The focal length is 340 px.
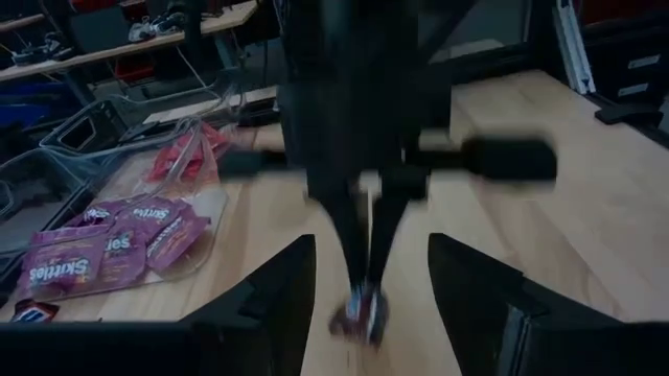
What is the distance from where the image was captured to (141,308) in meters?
0.323

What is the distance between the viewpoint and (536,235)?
29.5cm

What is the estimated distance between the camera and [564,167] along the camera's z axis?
0.354m

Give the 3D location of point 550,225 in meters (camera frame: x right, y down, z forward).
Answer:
(0.191, 0.030, 0.300)

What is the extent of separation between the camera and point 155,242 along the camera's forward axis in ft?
1.213

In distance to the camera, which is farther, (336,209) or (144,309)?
(144,309)

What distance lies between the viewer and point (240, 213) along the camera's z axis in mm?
406

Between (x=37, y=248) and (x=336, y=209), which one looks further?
(x=37, y=248)

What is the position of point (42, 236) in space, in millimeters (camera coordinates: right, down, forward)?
(-329, 51, 374)

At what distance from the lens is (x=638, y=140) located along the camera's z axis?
36.4 cm

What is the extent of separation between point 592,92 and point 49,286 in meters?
0.690

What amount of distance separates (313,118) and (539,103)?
17.40 inches

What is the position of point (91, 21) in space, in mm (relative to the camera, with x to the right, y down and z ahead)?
(-1537, -1063, 2096)

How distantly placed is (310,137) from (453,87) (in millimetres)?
479

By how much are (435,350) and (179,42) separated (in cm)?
232.1

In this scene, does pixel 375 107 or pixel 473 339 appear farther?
pixel 375 107

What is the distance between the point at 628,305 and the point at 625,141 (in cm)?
22.0

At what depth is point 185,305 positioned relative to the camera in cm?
31.5

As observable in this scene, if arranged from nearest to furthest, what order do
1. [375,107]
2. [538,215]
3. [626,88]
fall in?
[375,107]
[538,215]
[626,88]

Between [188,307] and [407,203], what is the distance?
0.239m

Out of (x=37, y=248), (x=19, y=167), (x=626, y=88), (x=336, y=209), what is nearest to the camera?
(x=336, y=209)

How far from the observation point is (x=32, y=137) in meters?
2.045

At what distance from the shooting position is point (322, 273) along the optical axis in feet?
1.022
